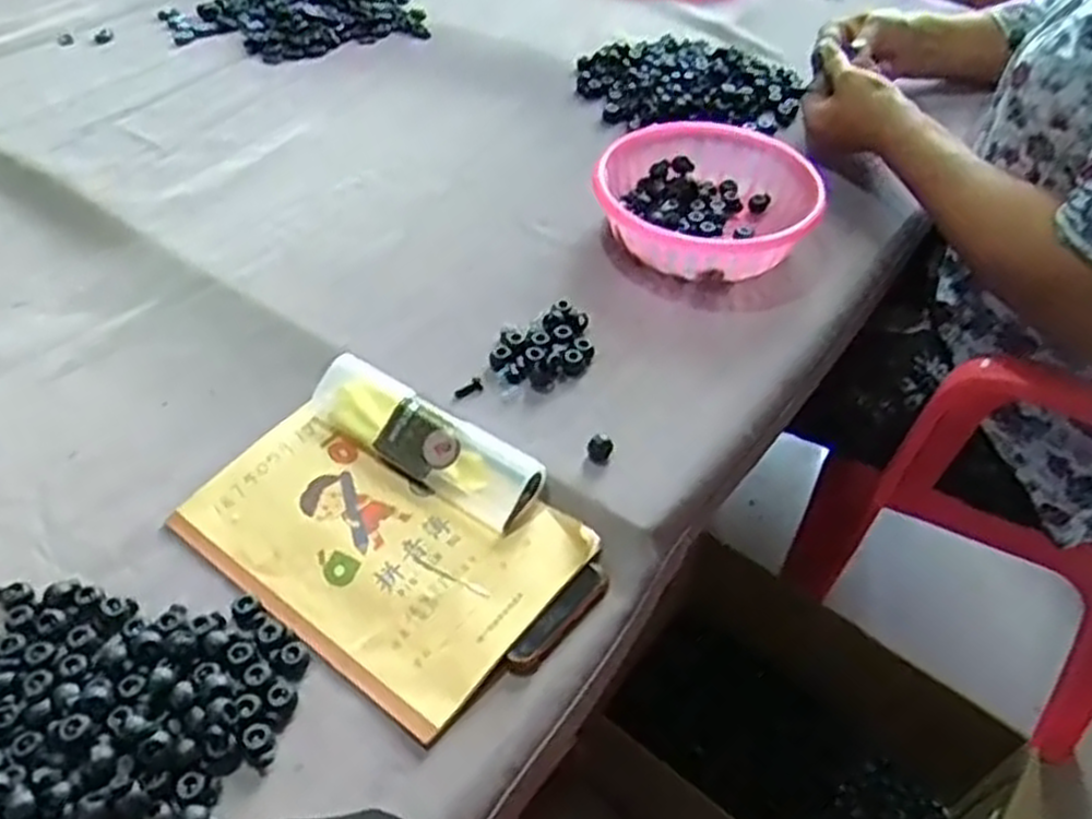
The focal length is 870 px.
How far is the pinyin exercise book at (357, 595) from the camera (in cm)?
49.0
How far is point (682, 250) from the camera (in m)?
0.634
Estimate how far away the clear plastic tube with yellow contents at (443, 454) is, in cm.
52.8
